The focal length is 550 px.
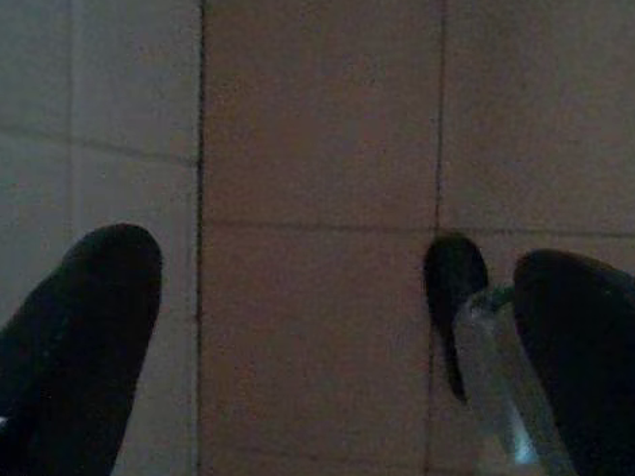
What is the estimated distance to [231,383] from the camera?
70.5 centimetres

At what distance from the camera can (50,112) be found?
1.292ft

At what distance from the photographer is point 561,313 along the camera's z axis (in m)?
0.090

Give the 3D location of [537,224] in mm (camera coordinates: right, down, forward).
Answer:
(250, -15, 630)

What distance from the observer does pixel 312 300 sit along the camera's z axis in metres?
0.681

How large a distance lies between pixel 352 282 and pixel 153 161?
0.273 m

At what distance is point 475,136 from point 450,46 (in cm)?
10.7

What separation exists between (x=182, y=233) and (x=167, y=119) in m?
0.139

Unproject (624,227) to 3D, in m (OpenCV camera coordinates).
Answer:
(0.343, -0.012, 0.619)

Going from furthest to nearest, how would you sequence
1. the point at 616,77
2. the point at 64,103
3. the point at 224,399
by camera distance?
the point at 224,399
the point at 616,77
the point at 64,103

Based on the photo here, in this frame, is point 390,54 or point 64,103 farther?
point 390,54

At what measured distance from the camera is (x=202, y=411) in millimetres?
712

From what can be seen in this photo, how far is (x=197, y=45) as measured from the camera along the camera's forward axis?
0.642 meters

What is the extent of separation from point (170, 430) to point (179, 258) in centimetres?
20.5

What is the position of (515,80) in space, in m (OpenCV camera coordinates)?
(0.222, -0.177, 0.615)

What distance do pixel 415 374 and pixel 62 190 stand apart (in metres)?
0.448

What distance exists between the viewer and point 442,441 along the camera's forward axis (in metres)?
0.668

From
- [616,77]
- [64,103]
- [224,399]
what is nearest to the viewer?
[64,103]

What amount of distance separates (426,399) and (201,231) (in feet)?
1.135

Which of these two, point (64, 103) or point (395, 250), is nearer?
point (64, 103)

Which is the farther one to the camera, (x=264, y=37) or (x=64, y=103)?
(x=264, y=37)

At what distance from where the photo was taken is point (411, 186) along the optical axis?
646 millimetres

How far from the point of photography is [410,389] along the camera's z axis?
66.8cm
